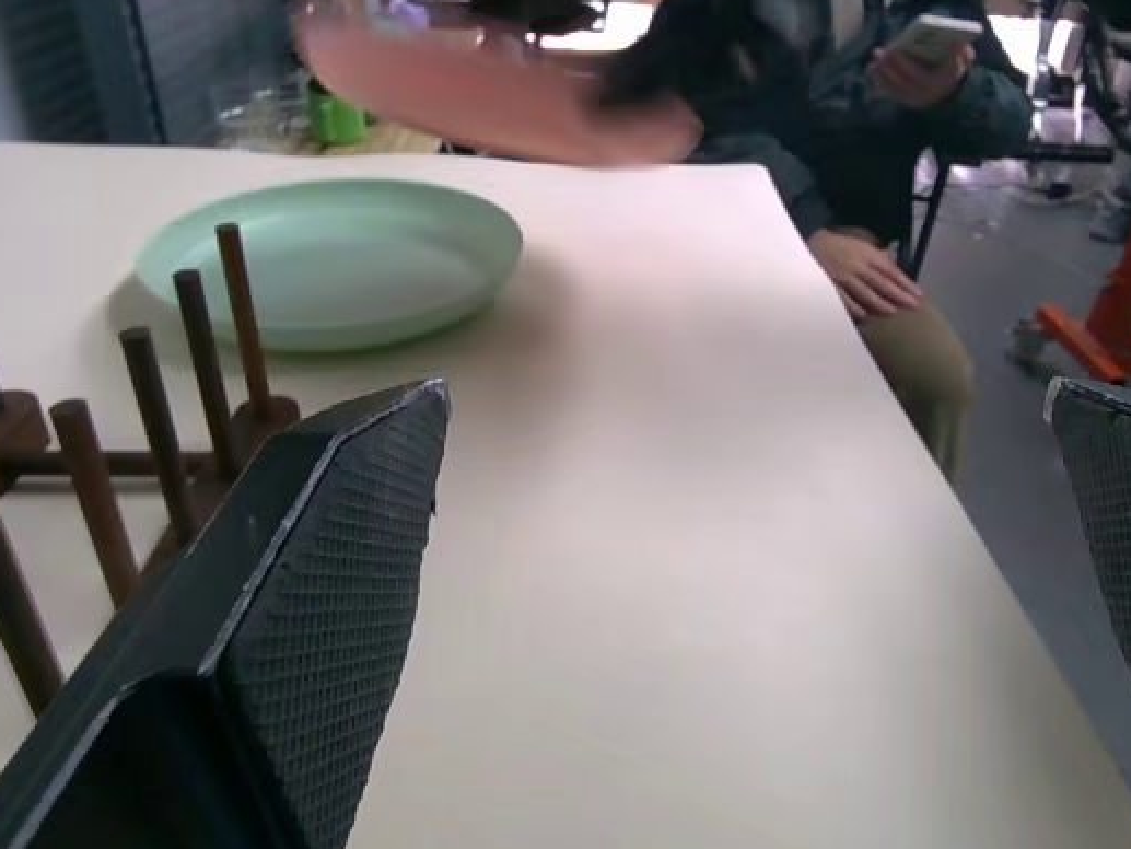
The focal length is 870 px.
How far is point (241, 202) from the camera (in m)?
0.54
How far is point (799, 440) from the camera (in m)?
0.38
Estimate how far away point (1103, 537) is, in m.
0.09
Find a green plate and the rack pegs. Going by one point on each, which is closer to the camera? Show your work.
Green plate: pixel (331, 259), depth ≈ 50.7 cm
Rack pegs: pixel (162, 423), depth ≈ 26.2 cm
Depths: 26.2 < 50.7
Closer to the camera: rack pegs
